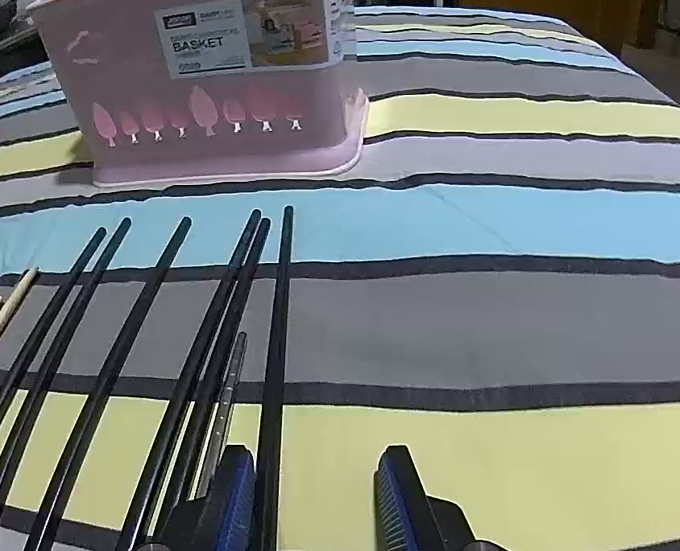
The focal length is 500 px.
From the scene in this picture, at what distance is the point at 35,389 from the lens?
5.91 inches

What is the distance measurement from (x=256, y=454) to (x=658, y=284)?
0.153 meters

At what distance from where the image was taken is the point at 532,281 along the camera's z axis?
0.165m

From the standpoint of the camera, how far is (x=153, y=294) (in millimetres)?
178

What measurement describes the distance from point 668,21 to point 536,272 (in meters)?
3.678

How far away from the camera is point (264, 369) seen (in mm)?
150

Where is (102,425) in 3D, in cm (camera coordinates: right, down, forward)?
(-7.5, 4.6, 13.9)

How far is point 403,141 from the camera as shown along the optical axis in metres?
0.240

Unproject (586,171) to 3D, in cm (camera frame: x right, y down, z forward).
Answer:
(11.6, -5.1, 21.0)

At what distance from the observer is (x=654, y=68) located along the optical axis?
231.1cm

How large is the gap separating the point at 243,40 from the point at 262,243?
87mm

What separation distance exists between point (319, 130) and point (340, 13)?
0.056m

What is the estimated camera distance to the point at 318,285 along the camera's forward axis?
17.3cm

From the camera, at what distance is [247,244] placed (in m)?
0.192

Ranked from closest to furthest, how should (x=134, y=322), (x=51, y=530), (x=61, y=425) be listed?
(x=51, y=530)
(x=61, y=425)
(x=134, y=322)

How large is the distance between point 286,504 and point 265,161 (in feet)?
0.524

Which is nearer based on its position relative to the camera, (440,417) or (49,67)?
(440,417)

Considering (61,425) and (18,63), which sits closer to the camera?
(61,425)

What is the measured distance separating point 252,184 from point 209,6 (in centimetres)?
8.3

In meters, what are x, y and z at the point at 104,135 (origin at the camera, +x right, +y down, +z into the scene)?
(-0.119, -0.075, 0.228)

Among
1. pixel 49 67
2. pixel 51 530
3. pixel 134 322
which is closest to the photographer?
pixel 51 530

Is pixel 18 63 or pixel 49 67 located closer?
pixel 49 67

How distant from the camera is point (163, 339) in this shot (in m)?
0.162
